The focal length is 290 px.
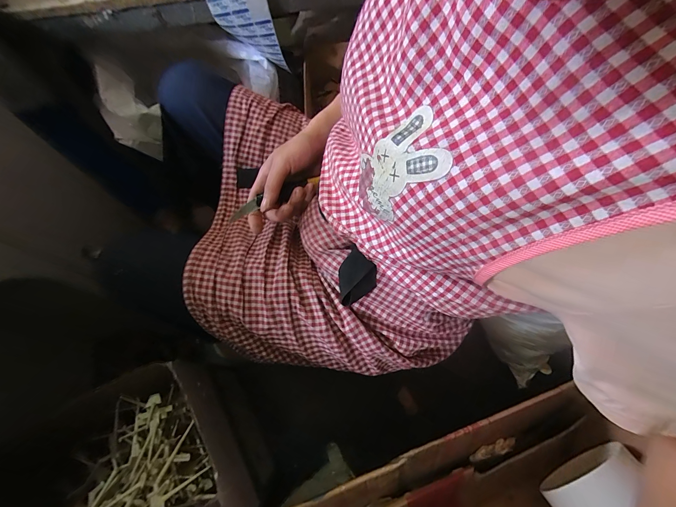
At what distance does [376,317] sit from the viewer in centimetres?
38.7

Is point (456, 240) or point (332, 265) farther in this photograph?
point (332, 265)

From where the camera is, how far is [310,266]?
0.413 meters

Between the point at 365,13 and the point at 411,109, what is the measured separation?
10.0cm

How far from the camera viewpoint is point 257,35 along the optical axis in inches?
23.21

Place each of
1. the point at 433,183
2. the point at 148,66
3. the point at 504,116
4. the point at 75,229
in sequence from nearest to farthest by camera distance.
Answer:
the point at 504,116 → the point at 433,183 → the point at 148,66 → the point at 75,229

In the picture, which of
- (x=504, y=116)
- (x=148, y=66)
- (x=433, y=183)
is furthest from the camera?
(x=148, y=66)

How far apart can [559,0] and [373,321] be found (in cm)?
33.4

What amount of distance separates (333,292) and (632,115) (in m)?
0.321

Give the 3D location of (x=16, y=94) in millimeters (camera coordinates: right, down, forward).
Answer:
(-501, -247, 448)

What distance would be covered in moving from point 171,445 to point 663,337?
0.608m

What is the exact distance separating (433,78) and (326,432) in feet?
2.489

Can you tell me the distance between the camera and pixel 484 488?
517mm

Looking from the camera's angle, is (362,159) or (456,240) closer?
(456,240)

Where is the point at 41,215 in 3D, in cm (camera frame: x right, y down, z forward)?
(-65.8, -8.3, 63.9)

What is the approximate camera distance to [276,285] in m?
0.387

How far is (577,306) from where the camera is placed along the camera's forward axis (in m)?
0.187

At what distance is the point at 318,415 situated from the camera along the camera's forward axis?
718 mm

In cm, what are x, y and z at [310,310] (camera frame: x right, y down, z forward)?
(-3.8, 7.6, 38.6)

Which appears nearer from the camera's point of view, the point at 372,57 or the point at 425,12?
the point at 425,12

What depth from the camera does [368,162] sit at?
0.227 m

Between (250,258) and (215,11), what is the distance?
48.4 centimetres

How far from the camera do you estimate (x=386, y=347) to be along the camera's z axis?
1.229 feet
